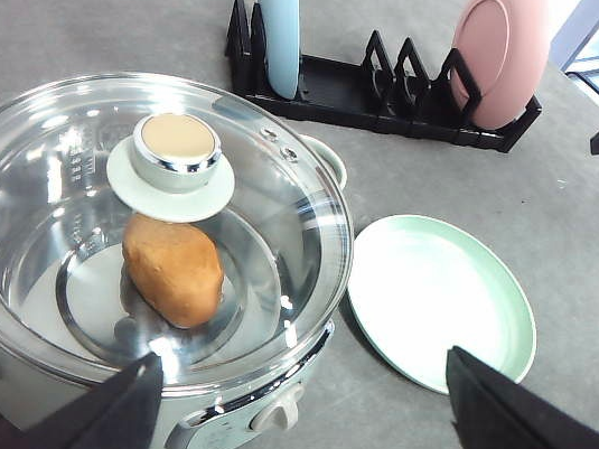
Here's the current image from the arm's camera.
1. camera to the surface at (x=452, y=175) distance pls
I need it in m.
0.67 metres
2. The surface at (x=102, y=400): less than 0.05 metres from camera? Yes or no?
no
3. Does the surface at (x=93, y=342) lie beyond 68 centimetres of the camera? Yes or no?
no
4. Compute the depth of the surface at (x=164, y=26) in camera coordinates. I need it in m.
0.69 metres
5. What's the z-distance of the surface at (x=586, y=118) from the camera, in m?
0.89 metres
